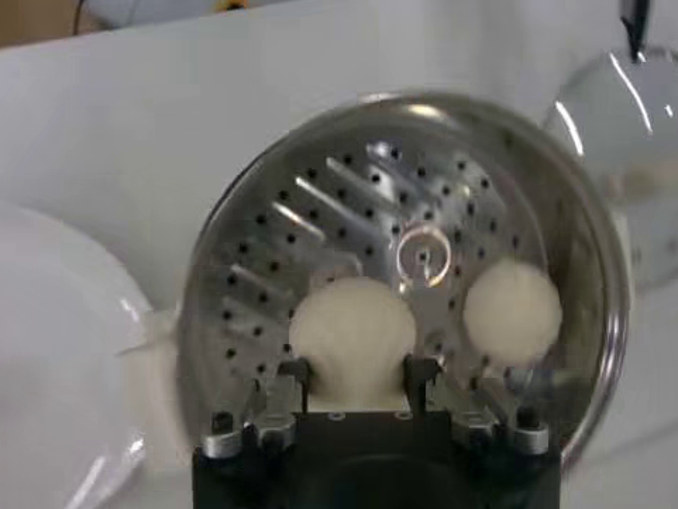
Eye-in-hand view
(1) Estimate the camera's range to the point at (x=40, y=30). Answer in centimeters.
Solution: 99.4
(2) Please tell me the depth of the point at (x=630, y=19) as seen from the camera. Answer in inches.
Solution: 15.2
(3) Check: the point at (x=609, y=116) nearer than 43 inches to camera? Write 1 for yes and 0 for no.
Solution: 1
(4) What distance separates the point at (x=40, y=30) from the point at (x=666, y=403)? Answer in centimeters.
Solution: 133.4
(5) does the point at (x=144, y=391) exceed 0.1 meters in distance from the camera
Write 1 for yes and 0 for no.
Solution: 1
